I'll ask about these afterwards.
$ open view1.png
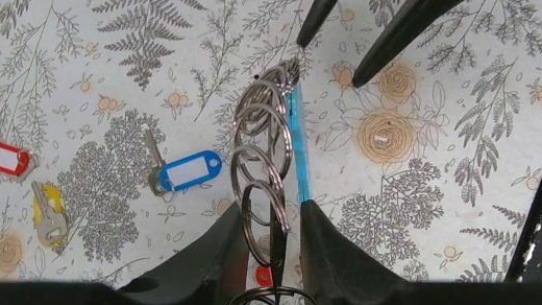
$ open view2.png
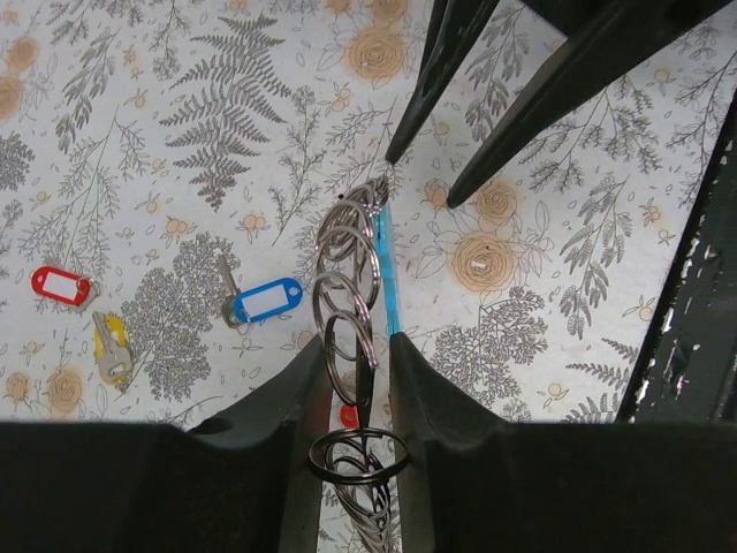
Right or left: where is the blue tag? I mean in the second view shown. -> left
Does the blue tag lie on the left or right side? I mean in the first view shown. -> left
